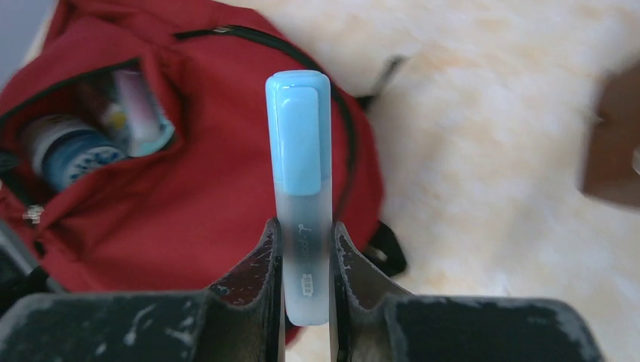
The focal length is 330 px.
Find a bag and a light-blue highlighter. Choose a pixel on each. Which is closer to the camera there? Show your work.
Bag: at (189, 181), depth ≈ 29.4 cm
Light-blue highlighter: at (300, 188), depth ≈ 12.6 cm
Comparison: 12.6 < 29.4
Answer: light-blue highlighter
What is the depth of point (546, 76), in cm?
28.3
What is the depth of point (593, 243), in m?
0.260
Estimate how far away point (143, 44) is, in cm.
28.6
